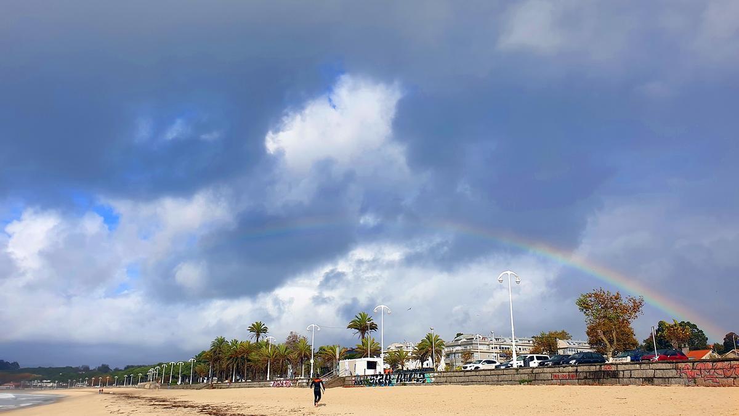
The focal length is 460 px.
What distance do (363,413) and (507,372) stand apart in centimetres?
1477

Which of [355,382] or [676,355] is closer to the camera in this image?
[676,355]

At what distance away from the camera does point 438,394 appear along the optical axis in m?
30.4

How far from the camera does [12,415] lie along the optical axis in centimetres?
4075

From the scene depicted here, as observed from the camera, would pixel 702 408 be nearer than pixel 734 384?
Yes

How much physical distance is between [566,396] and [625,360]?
871 inches

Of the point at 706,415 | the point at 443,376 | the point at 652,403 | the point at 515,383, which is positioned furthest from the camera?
the point at 443,376

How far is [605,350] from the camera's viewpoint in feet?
245

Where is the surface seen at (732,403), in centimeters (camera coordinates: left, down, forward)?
(-1346, 726, 1717)

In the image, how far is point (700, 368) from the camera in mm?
22484

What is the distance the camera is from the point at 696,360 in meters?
22.6

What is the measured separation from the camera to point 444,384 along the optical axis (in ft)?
122

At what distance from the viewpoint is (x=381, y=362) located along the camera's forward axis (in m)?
55.9

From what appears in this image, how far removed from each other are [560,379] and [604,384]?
3043 mm

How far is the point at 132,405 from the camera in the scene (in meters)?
45.2

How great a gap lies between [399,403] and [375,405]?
1.49 metres

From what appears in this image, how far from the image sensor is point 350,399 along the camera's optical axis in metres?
33.1

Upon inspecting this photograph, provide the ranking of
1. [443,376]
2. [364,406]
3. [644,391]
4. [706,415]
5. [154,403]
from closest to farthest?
[706,415], [644,391], [364,406], [443,376], [154,403]

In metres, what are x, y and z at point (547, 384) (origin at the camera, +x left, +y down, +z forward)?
(-11.35, 11.21, 29.48)

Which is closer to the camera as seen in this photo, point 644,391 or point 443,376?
point 644,391

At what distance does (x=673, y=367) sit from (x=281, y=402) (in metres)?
25.1

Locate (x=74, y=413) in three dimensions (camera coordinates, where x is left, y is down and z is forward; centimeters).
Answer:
(2462, 1713, 3869)

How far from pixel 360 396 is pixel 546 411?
58.1ft
